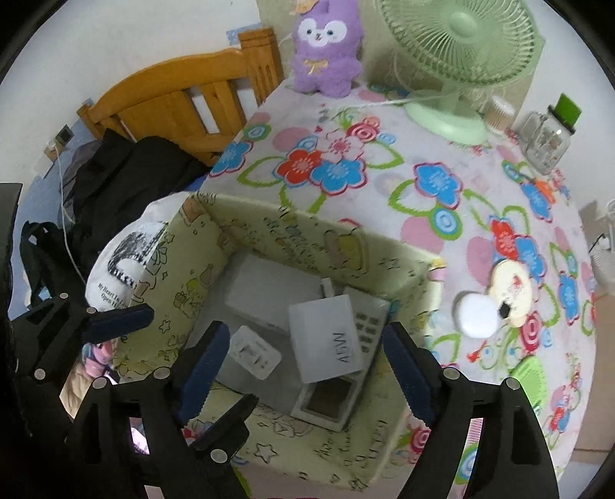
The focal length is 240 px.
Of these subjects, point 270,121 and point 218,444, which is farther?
point 270,121

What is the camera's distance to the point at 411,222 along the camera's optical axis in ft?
0.828

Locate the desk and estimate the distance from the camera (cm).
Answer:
(384,200), 26.8 cm

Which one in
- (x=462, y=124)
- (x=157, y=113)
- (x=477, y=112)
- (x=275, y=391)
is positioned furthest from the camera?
(x=157, y=113)

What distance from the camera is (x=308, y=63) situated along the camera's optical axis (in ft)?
1.044

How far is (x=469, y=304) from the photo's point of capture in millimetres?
193

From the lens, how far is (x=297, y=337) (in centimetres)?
14.5

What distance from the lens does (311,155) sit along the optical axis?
30.9 centimetres

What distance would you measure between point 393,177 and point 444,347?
0.215m

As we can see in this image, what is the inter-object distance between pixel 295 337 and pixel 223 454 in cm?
8.5

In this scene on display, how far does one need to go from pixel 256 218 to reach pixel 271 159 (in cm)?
18.8

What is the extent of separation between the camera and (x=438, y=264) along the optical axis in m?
0.132

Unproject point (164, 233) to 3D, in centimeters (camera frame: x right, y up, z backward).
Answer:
(-10.9, 2.3, -15.9)

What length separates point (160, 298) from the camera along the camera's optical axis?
163 mm

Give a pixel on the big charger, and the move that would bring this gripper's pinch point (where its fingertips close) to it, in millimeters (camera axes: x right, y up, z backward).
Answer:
(327, 342), offset (13, -14, -16)

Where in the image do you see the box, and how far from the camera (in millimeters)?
(408, 269), 149 millimeters

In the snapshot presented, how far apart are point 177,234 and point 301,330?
0.121 meters

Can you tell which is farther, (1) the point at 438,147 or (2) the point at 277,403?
(1) the point at 438,147

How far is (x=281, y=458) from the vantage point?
98 millimetres

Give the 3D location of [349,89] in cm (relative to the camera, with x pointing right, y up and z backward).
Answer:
(8.3, 33.3, -35.9)
